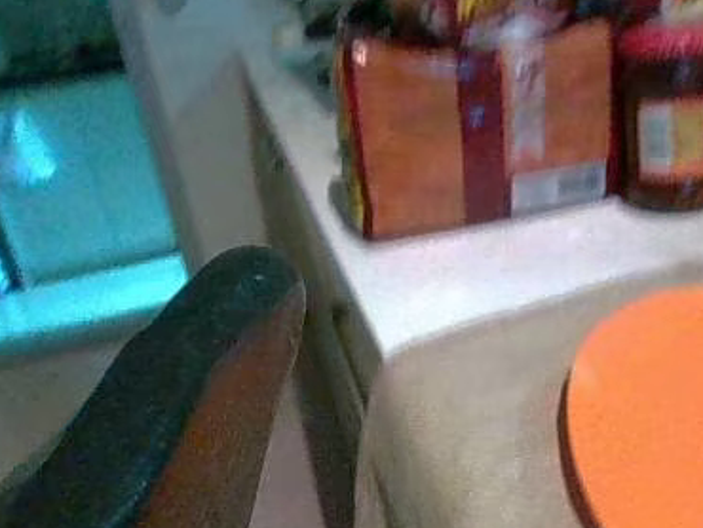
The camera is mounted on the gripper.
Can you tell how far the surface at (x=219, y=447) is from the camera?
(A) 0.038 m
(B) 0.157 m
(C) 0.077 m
(C) 0.077 m
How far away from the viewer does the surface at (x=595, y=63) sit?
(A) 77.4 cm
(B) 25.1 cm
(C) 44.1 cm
(C) 44.1 cm
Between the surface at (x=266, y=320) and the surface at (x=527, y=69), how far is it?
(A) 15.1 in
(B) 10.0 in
(A) 15.1 in
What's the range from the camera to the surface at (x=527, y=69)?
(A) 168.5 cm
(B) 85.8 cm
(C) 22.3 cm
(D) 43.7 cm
(D) 43.7 cm
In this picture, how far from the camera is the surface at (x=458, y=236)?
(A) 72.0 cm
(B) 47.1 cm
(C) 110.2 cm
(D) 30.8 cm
(B) 47.1 cm
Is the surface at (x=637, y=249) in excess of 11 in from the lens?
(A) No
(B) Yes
(B) Yes
